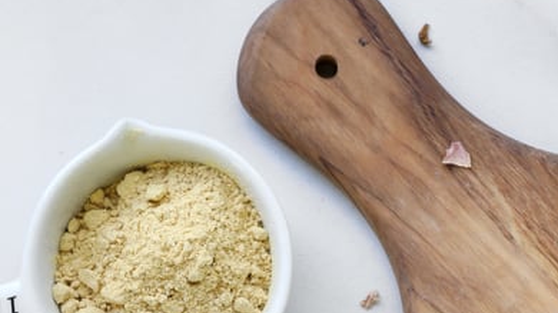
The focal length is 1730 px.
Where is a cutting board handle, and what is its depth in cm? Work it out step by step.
Pixel: (349, 95)
Endpoints: (261, 15), (444, 189)
Apparent size = sqrt((444 - 261)^2 + (189 - 15)^2) = 253 px
Real size: about 9.1 cm
Distance from the camera = focal length * real size / apparent size = 1730 * 9.1 / 253 = 62.2 cm
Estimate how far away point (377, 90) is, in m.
0.624
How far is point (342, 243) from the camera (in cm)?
63.5
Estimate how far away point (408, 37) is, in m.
0.643
